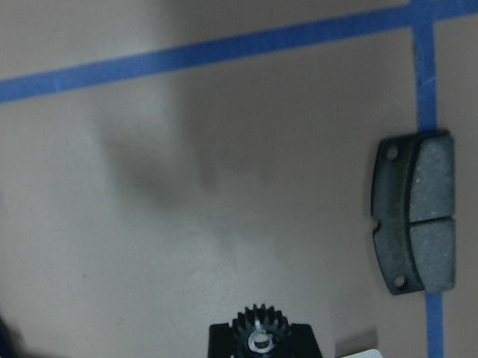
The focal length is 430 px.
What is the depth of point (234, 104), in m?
0.199
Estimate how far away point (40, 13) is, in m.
0.180
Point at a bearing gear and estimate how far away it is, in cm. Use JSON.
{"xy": [262, 331], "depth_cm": 14.7}
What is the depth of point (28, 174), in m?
0.201
